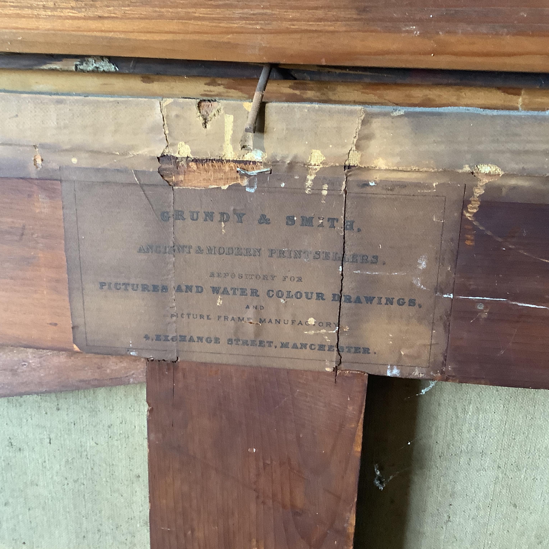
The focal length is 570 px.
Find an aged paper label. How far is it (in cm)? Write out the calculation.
Pixel: (264, 268)
Edges: (69, 262), (453, 274)
Apparent span = sqrt((453 - 69)^2 + (274 - 262)^2) = 384 px
Physical span: about 11.5 cm
Depth = focal length * physical span / apparent span = 570 * 11.5 / 384 = 17.1 cm
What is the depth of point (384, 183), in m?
0.161
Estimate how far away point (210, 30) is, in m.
0.158
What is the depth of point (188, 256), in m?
0.172
